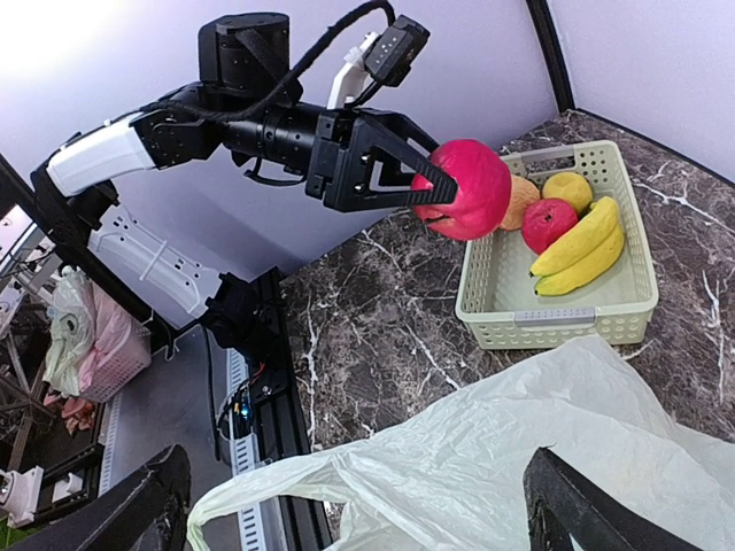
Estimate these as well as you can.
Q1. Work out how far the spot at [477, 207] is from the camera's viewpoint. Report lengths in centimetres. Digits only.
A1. 26.8

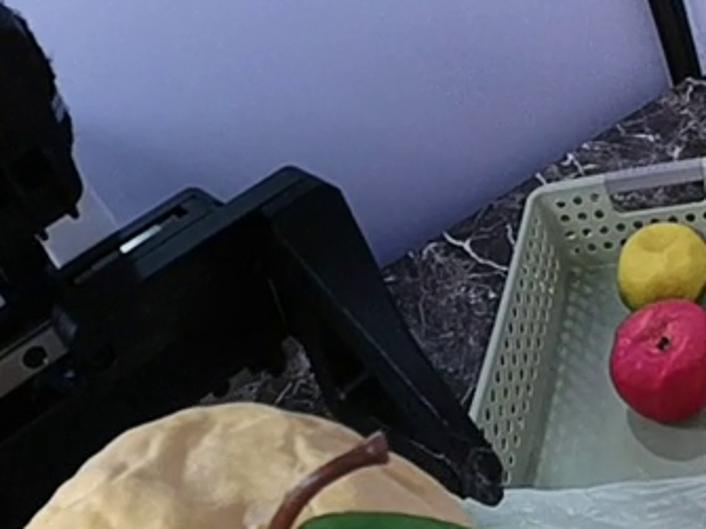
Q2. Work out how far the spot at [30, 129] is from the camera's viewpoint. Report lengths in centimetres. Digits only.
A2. 11.6

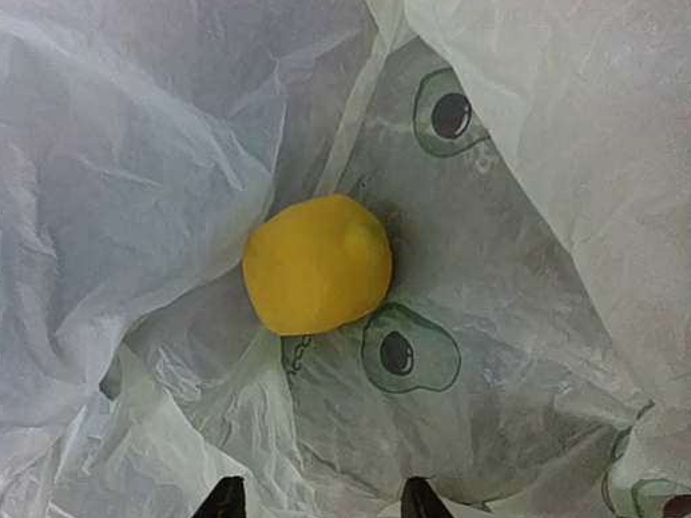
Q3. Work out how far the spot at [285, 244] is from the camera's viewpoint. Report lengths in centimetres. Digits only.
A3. 20.5

